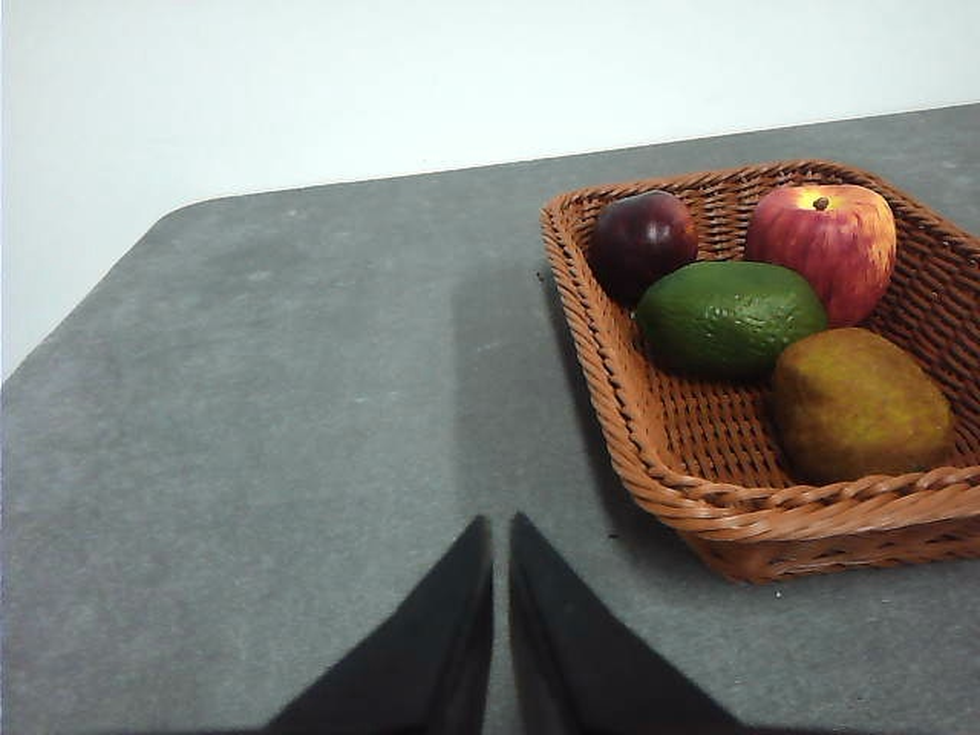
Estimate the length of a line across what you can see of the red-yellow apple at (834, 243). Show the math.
Actual span ≈ 7.2 cm
Opposite edges: (771, 192), (887, 287)
Span in the image = sqrt((887 - 771)^2 + (287 - 192)^2) = 150 px
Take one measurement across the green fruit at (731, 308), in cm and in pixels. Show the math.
Actual span ≈ 5.4 cm
Opposite edges: (731, 261), (731, 377)
Span in the image = 377 - 261 = 116 px
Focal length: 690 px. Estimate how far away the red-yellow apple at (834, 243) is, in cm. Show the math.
Distance = focal length * actual span / span in the image = 690 * 7.2 / 150 = 33.1 cm
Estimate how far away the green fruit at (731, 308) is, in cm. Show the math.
Distance = focal length * actual span / span in the image = 690 * 5.4 / 116 = 32.1 cm
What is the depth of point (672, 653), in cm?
23.0
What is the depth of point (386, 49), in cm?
63.9
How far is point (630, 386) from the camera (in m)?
0.256
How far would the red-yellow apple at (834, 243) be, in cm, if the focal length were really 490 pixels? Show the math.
Distance = focal length * actual span / span in the image = 490 * 7.2 / 150 = 23.5 cm
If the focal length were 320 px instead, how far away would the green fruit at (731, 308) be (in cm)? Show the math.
Distance = focal length * actual span / span in the image = 320 * 5.4 / 116 = 14.9 cm
